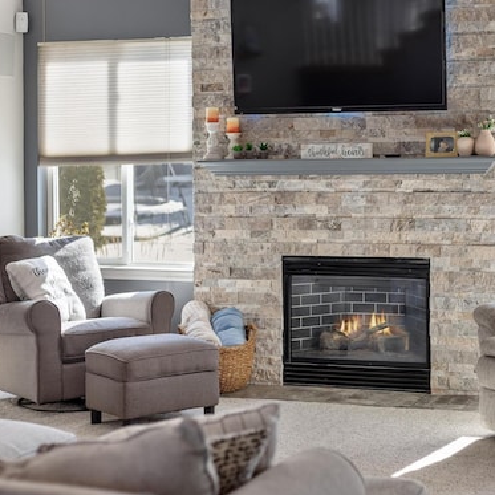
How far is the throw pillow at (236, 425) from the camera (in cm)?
189.7
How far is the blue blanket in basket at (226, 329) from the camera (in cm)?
611.7
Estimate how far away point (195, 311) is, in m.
6.17
